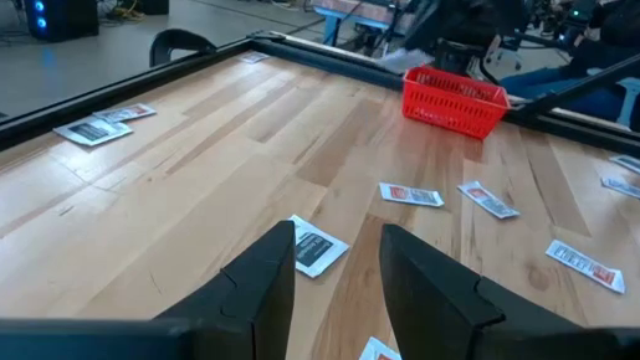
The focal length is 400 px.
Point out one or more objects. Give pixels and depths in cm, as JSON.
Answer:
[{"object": "red tray", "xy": [455, 101], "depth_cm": 58.7}, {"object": "wooden table", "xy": [220, 148], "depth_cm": 43.4}]

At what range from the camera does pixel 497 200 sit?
1.472ft

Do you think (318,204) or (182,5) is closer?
(318,204)

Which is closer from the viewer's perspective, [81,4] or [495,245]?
[495,245]

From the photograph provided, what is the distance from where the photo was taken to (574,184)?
0.528 m

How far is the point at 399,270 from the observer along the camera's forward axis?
0.092 meters

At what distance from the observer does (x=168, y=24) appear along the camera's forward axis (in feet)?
10.951

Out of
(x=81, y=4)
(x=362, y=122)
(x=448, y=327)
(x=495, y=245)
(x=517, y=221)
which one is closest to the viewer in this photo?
(x=448, y=327)

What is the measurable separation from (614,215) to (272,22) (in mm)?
3672

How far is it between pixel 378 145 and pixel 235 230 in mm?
246

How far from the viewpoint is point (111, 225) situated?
0.306 meters

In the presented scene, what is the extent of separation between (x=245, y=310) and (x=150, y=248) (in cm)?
26.1

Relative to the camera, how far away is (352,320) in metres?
0.271

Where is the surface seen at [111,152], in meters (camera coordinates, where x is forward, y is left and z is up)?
(0.390, 0.207, 0.028)

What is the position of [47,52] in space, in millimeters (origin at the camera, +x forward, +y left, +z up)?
(2591, 1811, 847)

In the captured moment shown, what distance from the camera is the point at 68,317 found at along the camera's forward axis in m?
0.236

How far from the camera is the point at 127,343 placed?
34 millimetres

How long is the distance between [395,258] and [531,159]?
1.820 ft
